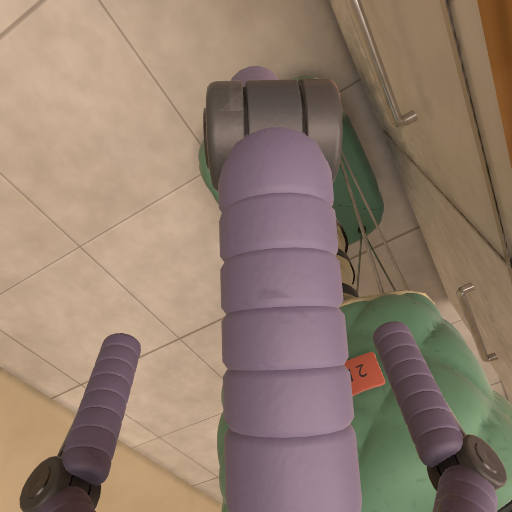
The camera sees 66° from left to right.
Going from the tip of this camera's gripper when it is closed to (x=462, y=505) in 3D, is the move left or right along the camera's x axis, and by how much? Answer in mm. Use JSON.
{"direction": "right", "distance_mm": 49}

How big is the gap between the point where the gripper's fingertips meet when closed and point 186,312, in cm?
158.1

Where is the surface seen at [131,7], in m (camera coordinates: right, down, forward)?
(-0.322, -0.643, 1.013)

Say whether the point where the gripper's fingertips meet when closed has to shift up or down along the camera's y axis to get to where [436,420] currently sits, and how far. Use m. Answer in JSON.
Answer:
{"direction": "down", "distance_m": 0.041}

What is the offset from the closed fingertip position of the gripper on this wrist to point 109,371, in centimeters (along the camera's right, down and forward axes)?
(-4.8, 3.1, -0.3)

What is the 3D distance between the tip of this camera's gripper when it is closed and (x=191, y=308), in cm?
156.2

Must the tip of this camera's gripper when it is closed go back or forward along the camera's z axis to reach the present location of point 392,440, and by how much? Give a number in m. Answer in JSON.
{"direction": "forward", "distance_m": 0.250}

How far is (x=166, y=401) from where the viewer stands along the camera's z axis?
203.8 centimetres

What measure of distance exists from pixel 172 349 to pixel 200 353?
0.427 ft

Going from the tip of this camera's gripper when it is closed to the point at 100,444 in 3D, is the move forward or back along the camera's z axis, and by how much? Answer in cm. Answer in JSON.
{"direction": "back", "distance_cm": 2.1}

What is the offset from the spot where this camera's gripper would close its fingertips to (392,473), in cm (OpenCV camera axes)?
(12.8, 19.7, 23.6)

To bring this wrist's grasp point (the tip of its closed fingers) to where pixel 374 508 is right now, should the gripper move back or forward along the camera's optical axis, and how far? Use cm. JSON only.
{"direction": "forward", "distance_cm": 24.2}

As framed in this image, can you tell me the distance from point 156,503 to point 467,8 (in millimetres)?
2646

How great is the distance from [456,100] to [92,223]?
1.22 m

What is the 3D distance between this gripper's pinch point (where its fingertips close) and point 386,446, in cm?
33.1

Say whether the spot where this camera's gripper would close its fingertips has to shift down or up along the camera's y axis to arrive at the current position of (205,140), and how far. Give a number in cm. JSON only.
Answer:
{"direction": "up", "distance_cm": 2.1}

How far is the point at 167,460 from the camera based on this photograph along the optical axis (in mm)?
2399

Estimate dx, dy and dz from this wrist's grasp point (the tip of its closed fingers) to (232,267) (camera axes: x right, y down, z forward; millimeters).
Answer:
(-3, -6, -89)

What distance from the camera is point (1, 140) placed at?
1.20m

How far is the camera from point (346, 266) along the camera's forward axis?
831 millimetres
